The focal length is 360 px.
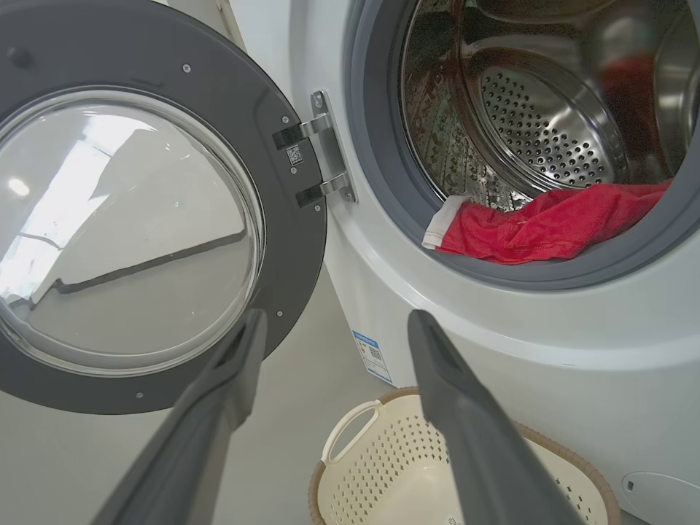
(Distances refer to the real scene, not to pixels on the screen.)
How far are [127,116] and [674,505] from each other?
62.4 cm

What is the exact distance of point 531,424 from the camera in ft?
1.355

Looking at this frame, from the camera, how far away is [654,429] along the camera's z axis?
30.6 cm

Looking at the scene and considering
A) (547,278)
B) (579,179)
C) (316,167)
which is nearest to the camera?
(547,278)

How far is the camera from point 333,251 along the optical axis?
52.5 centimetres

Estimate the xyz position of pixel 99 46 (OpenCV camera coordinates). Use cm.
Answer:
(-21.9, -19.0, 28.8)

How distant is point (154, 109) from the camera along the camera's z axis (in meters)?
0.320

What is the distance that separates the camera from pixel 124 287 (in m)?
0.359

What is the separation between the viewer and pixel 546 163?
55.1cm

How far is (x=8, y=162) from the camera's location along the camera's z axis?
0.288 metres

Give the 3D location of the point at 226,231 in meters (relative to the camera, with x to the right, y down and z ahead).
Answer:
(-0.137, -0.034, 0.386)

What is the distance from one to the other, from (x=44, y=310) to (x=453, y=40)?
0.611 m

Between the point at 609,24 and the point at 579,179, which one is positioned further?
the point at 579,179

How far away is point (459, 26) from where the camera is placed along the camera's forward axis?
50.2cm

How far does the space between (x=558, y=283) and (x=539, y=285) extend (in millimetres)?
19

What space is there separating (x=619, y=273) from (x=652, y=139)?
30.5cm

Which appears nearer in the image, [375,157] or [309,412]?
[375,157]

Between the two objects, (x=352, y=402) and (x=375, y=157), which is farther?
(x=352, y=402)

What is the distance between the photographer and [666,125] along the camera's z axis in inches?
17.41

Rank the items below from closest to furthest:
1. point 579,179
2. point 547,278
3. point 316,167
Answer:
point 547,278
point 316,167
point 579,179

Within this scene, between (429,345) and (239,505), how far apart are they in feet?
1.989

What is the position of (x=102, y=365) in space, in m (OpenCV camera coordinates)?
(-0.273, 0.114, 0.370)

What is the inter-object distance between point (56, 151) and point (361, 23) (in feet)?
0.983
